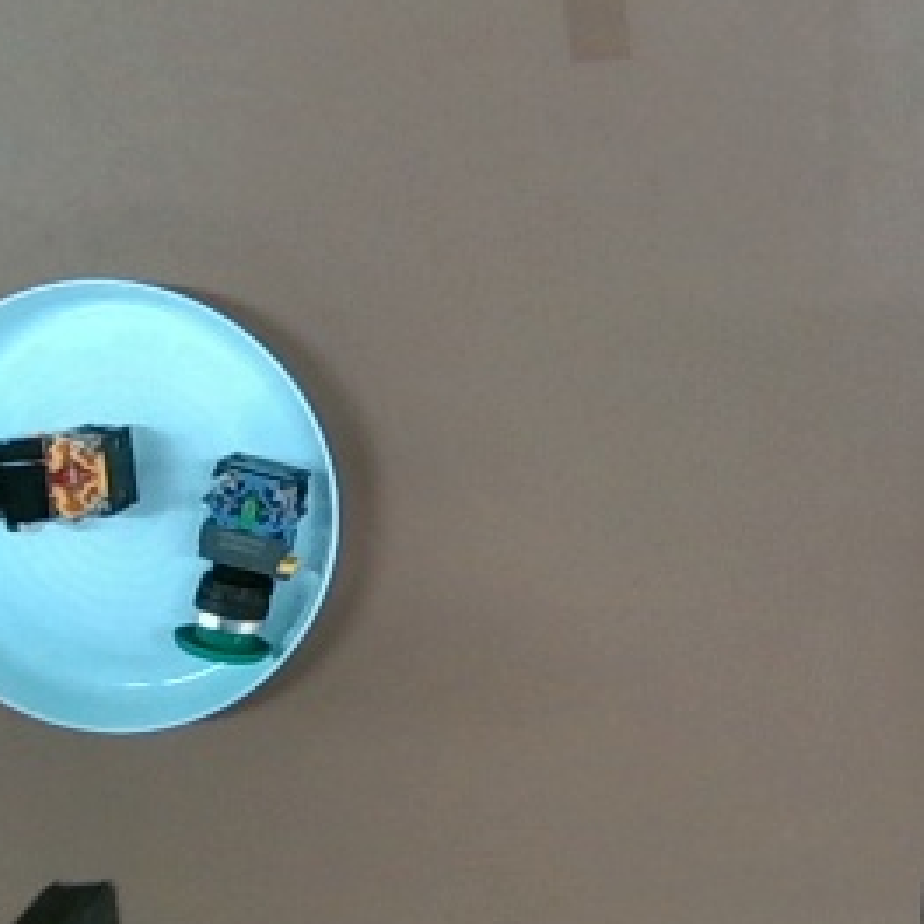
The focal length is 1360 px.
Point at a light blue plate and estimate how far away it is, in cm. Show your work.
Position in the image: (57, 617)
Opposite edges: (108, 281), (108, 729)
Apparent size = 729 − 281 = 448 px
Physical size ≈ 18.4 cm
Depth = focal length × physical size / apparent size = 1360 × 18.4 / 448 = 55.9 cm
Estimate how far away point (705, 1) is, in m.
0.53
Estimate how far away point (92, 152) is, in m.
0.54
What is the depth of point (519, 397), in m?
0.55
